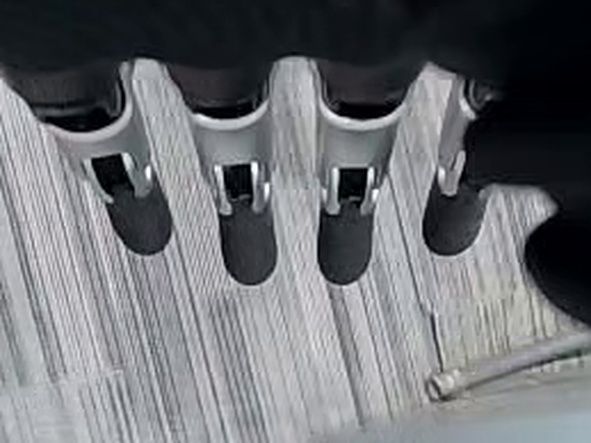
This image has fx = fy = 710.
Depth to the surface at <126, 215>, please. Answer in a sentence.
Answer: I'd estimate 17 cm.
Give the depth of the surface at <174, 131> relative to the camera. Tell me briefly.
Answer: Close to 65 cm.
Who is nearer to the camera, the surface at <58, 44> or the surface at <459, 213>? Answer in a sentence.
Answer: The surface at <58, 44> is closest.
